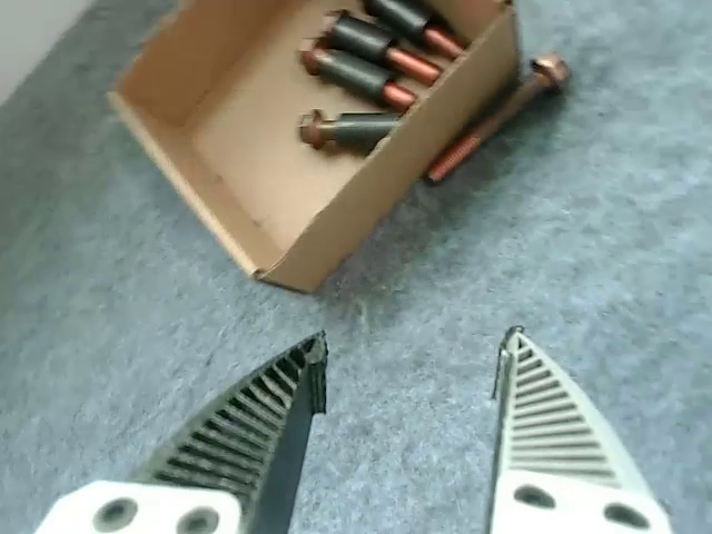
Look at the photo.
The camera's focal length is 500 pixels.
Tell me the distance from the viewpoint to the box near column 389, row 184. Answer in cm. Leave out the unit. 22.8
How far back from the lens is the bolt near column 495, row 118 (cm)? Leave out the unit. 22.9
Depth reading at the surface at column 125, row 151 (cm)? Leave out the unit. 33.4
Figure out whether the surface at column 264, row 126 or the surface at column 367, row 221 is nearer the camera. surface at column 367, row 221
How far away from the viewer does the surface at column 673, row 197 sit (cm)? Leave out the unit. 20.1
